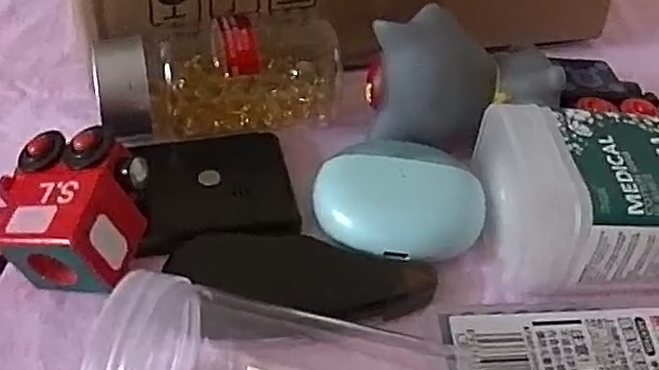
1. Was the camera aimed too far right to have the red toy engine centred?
yes
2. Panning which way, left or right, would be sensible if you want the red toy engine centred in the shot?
left
